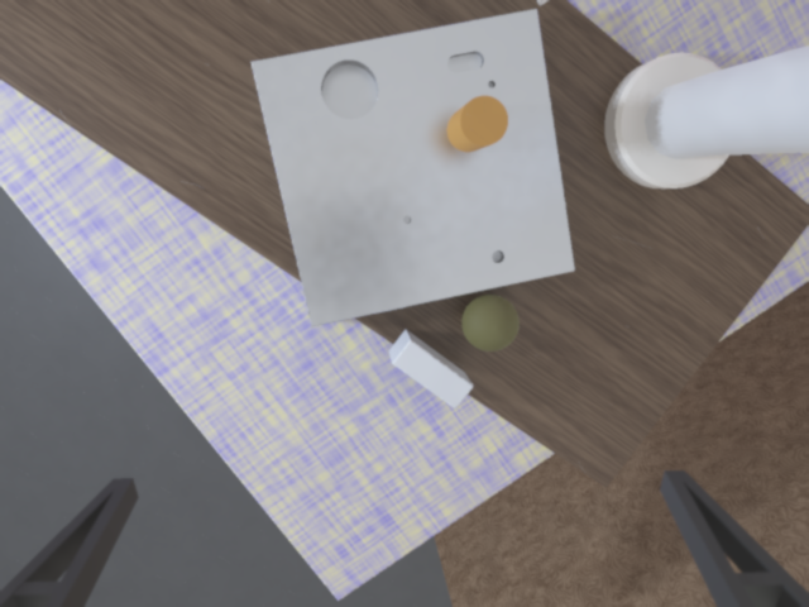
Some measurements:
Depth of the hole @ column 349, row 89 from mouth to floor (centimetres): 1.4
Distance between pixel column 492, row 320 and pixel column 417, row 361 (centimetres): 5.7
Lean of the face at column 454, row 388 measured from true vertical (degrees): 90
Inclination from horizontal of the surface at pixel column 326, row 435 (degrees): 0
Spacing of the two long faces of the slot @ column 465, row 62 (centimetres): 1.1
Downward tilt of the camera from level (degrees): 79
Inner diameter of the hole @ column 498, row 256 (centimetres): 0.9
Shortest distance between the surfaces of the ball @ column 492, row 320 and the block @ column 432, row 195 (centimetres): 0.5
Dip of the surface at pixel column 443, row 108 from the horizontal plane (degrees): 0
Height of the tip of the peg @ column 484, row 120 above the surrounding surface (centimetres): 4.7
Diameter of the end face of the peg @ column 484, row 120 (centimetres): 2.8
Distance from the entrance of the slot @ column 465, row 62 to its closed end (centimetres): 0.6
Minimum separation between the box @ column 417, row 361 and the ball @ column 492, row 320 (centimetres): 2.1
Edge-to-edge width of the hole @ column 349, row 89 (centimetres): 3.6
